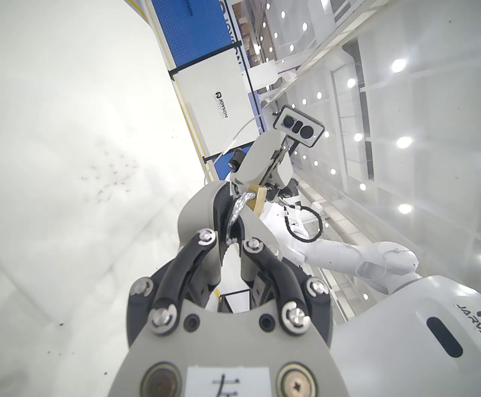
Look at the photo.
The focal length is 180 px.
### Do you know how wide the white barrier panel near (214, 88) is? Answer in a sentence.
The white barrier panel near (214, 88) measures 0.935 m across.

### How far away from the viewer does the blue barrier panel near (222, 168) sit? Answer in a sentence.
The blue barrier panel near (222, 168) is at a depth of 3.257 m.

